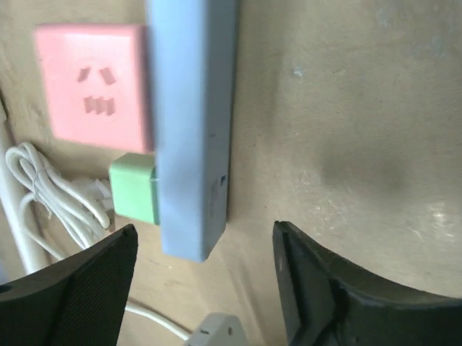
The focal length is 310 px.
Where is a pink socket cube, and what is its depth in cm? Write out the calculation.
Pixel: (90, 53)
Edges: (89, 24), (97, 145)
Apparent size = √((97 - 89)² + (145 - 24)²) = 121 px
Physical size ≈ 5.7 cm
Depth = focal length × physical size / apparent size = 310 × 5.7 / 121 = 14.6 cm
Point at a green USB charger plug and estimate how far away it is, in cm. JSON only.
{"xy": [133, 167], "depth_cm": 19.2}
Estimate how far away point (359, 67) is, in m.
0.140
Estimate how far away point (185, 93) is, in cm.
14.2
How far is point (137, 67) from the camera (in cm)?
13.7
